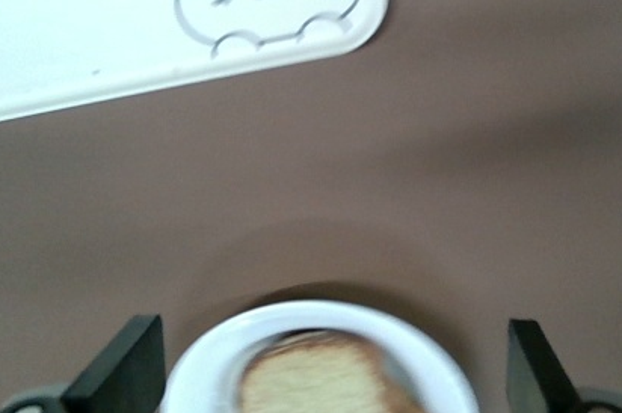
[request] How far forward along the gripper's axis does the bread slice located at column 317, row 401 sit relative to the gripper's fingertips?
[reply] 20.7 cm forward.
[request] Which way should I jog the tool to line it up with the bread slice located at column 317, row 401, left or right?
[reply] Left, no doubt.
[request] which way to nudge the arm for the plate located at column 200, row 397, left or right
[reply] The answer is left.
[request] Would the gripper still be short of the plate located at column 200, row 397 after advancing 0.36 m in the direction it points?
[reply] No
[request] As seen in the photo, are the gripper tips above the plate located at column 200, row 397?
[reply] Yes.
